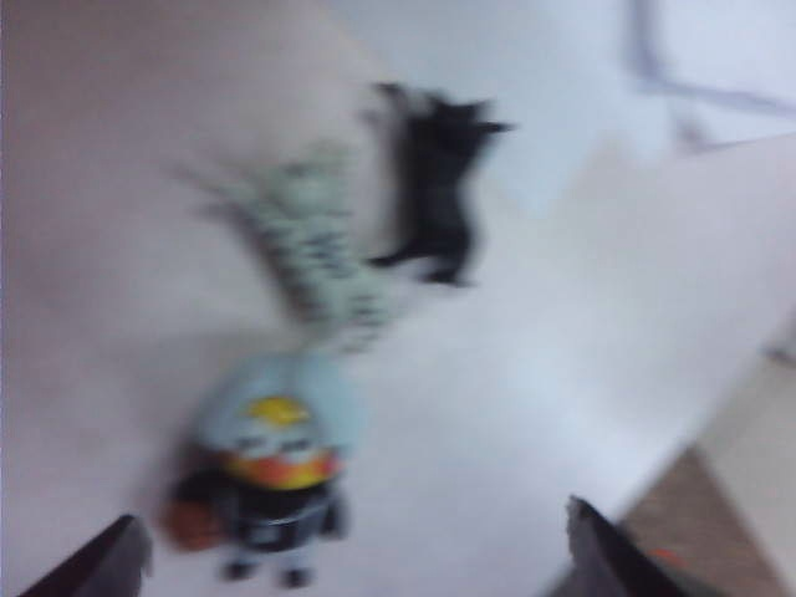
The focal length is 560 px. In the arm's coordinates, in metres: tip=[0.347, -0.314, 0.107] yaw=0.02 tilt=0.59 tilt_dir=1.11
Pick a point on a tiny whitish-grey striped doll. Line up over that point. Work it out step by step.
Tiny whitish-grey striped doll: pixel (294, 205)
Spot straight below the gripper: (316, 455)
Offset right in the picture ≈ -0.005 m
Offset up in the picture ≈ 0.064 m
Picture right, in the arm's axes = (cos(yaw), sin(yaw)) = (cos(0.02), sin(0.02)) = (1.000, 0.020)
Picture up, in the arm's axes = (-sin(yaw), cos(yaw)) = (-0.020, 1.000)
Move = offset right × picture right + offset up × picture up = -0.005 × (1.000, 0.020) + 0.064 × (-0.020, 1.000) = (-0.006, 0.064) m
Target = tip + move = (0.347, -0.314) + (-0.006, 0.064) = (0.341, -0.250) m
Length of the move = √((-0.006)² + 0.064²) = 0.064 m
Lined up already (within 0.02 m)? 0.064 ≥ 0.02, so no
